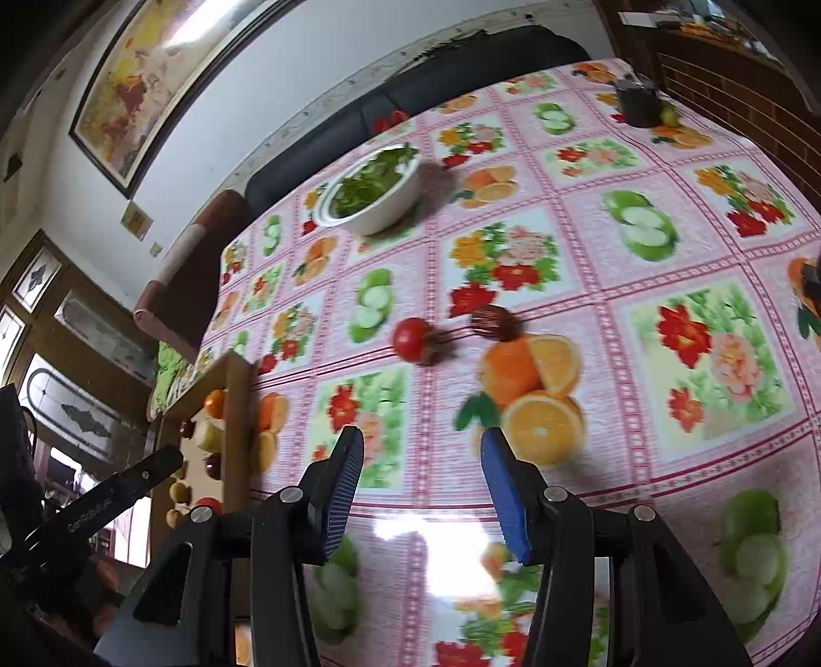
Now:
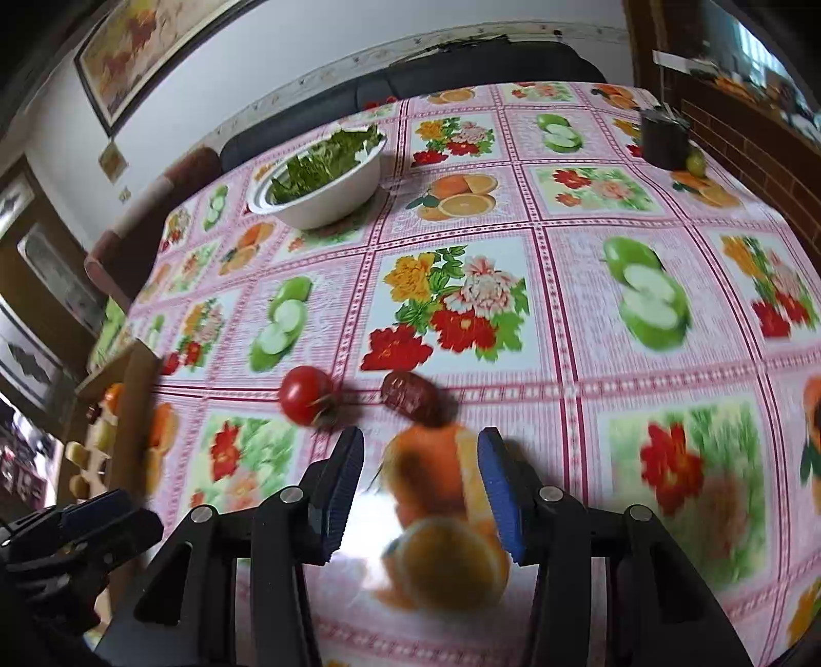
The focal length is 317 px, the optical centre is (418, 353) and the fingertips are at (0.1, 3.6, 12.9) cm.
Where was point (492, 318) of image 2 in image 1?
[535, 264]
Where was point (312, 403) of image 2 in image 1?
[423, 340]
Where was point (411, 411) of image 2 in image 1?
[494, 328]
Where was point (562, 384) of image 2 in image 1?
[592, 294]
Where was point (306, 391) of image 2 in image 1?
[415, 334]
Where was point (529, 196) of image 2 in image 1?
[542, 175]
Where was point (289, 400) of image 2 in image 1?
[403, 343]
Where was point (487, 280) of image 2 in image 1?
[525, 241]
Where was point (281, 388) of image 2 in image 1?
[389, 343]
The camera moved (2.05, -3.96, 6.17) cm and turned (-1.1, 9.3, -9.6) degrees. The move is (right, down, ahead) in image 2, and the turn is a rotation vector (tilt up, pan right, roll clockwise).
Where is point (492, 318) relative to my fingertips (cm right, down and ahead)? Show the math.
Same point in image 1: (535, 264)
Lens distortion: too large to triangulate
Depth by eye: about 16.9 cm
Right of the camera = (x - centre x) * depth / focal length = (492 - 418) * 16.9 / 317 = 3.9 cm
Down from the camera = (y - centre y) * depth / focal length = (318 - 353) * 16.9 / 317 = -1.9 cm
Offset = (right, down, depth) - fingertips = (3.9, -1.9, 16.9) - (0.1, 3.6, 12.9) = (3.8, -5.5, 4.0) cm
Would the fingertips close on that exact spot? no
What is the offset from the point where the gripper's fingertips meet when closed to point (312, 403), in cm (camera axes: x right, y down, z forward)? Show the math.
Same point in image 1: (423, 340)
Lens distortion: small
Corrected for the turn = (423, 340) rotated by (1.1, -9.3, 9.6) degrees = (374, 330)
Disparity in y = 330 - 403 = -73 px
Pixels from centre = 330 - 353 = -23 px
Depth = (focal length * move down - pixels from centre * move ahead) / disparity = (317 * (-3.96) - (-23) * 6.17) / (-73) = (-1255.32 - (-141.91)) / (-73) = -1113.41 / (-73) = 15.3 cm
Right of the camera: about -5.4 cm
Down from the camera: about 2.5 cm
Offset = (right, down, depth) - fingertips = (-5.4, 2.5, 15.3) - (0.1, 3.6, 12.9) = (-5.5, -1.1, 2.4) cm
Would the fingertips close on that exact spot? no
